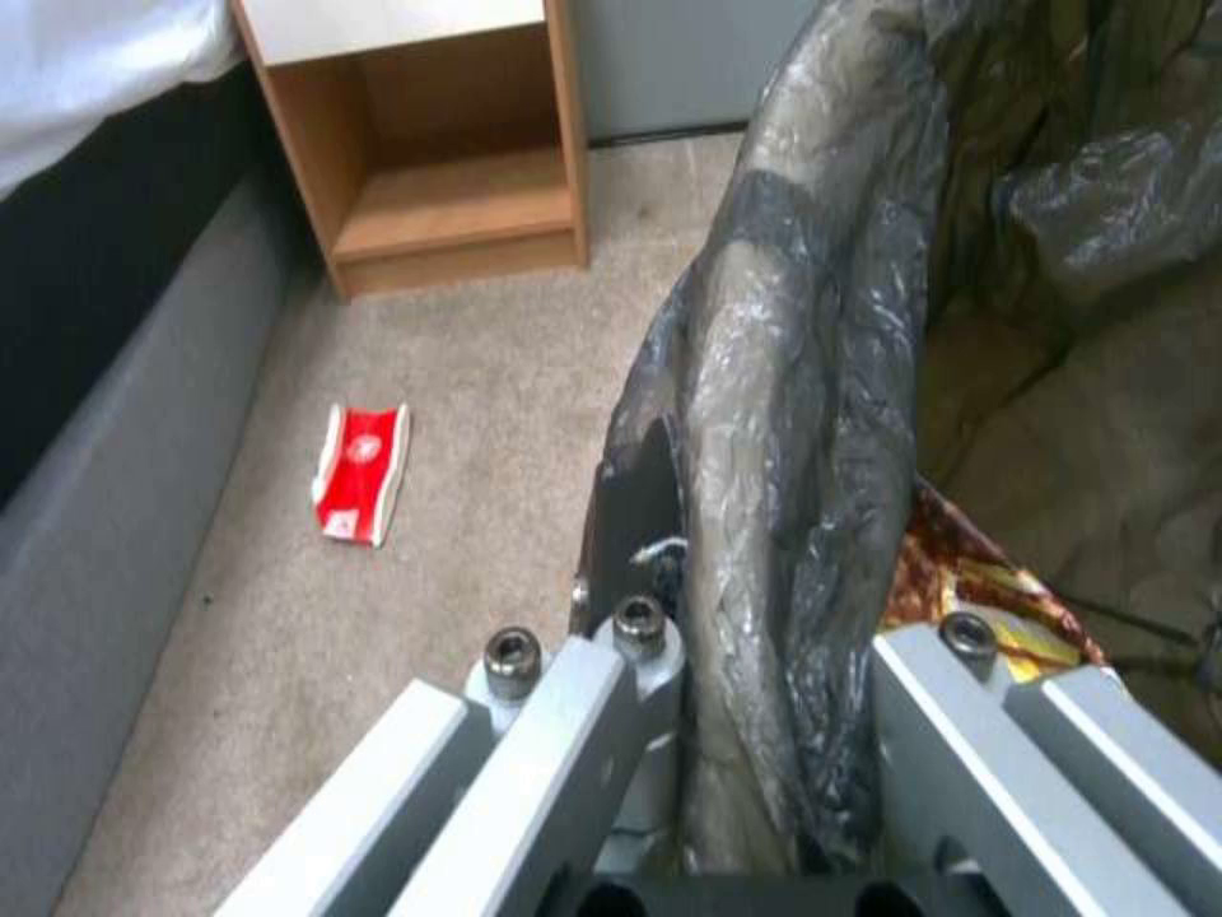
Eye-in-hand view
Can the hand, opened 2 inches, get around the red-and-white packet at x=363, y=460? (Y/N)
N.
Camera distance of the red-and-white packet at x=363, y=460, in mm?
751 millimetres.
